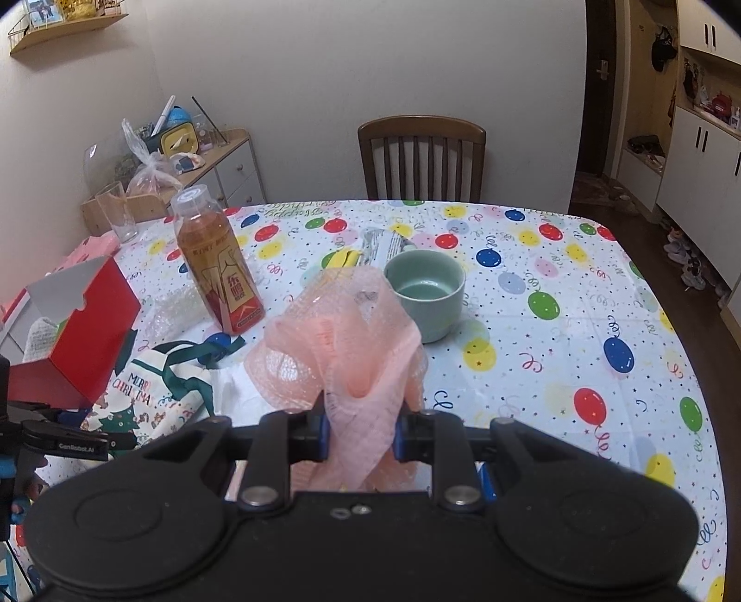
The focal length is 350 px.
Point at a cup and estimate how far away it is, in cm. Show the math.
Location: (428, 281)
Edge pixels: (411, 250), (453, 325)
Apparent span = √((453 − 411)² + (325 − 250)²) = 86 px
Physical span ≈ 9.8 cm
Depth = focal length × physical span ÷ apparent span = 350 × 9.8 ÷ 86 = 39.9 cm
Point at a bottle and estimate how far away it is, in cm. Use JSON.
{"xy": [207, 241], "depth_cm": 34.0}
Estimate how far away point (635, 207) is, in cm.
193.3
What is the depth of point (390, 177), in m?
1.253
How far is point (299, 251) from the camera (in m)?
0.549
